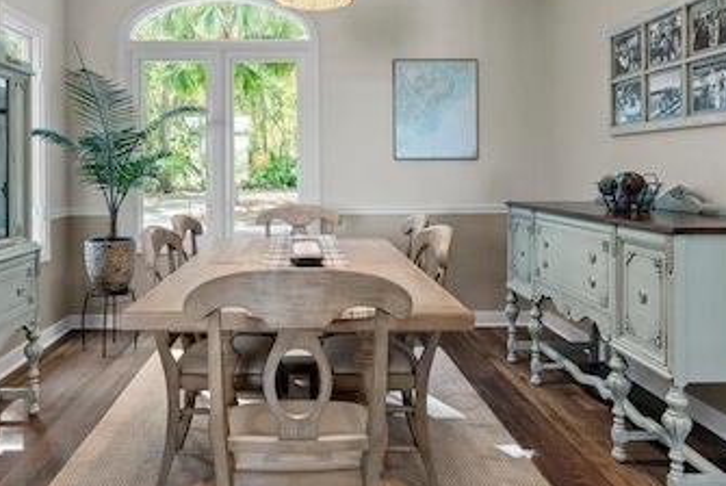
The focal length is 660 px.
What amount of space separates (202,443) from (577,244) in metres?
1.91

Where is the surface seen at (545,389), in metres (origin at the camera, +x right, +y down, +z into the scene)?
(0.95, 0.75, 3.76)

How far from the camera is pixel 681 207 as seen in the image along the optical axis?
10.5 ft

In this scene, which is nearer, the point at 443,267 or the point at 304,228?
the point at 443,267

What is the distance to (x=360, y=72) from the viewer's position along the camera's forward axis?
4904mm

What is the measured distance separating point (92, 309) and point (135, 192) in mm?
921

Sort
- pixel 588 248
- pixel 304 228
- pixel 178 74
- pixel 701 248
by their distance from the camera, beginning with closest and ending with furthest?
pixel 701 248 < pixel 588 248 < pixel 304 228 < pixel 178 74

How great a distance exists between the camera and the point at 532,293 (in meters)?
3.79

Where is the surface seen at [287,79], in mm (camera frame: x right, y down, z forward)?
(-583, -1251, 4909)

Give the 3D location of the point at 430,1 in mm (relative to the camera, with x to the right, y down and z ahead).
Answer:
(501, -1826, 4873)

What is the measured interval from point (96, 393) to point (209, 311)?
2.34 m

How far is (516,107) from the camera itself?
16.6ft

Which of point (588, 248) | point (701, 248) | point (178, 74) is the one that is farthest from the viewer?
point (178, 74)

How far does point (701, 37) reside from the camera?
122 inches

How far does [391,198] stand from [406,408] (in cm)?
235

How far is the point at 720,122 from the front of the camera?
3.01 m

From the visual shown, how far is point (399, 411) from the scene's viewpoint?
324cm

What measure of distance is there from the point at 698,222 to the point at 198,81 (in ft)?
11.7

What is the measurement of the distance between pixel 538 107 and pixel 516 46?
49cm

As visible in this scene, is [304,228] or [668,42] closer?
[668,42]

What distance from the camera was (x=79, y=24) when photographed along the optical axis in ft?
15.2

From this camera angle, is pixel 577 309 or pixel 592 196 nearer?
pixel 577 309

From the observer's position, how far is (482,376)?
3.95m
